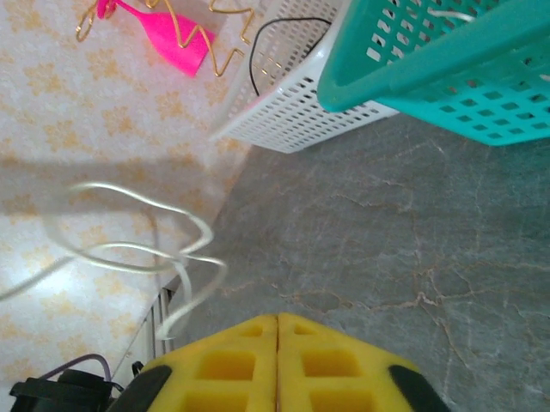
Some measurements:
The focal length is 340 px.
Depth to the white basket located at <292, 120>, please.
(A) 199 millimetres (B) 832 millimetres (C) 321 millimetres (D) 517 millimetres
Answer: C
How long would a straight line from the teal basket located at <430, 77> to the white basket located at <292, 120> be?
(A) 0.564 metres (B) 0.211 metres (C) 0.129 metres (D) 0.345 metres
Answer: B
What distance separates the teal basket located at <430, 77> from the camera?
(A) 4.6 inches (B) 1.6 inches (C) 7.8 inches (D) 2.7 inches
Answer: A
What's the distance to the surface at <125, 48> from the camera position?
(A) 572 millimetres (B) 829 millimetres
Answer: A
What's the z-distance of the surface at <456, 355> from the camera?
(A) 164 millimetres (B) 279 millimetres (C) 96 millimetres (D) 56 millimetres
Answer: A
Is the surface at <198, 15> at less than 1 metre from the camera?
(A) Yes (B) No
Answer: A
